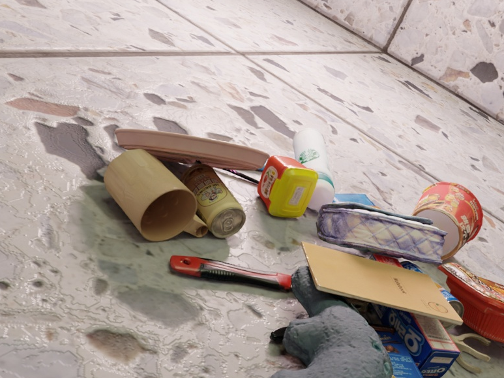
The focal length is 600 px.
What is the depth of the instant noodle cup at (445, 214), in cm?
114.8
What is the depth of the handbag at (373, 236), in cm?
97.8
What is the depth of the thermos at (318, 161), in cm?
113.2
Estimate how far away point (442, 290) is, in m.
0.90
